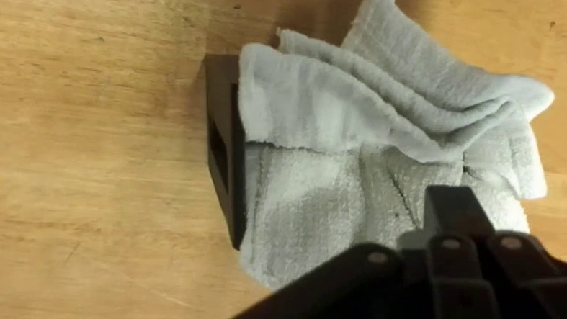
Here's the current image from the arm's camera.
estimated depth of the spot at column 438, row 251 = 12.0 cm
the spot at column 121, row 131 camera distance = 35.3 cm
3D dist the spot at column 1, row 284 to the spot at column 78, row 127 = 11.2 cm
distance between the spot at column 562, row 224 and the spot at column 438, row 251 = 40.3 cm
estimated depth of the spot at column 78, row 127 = 34.7 cm
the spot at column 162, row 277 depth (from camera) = 38.6 cm
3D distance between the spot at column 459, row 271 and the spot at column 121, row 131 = 28.3 cm
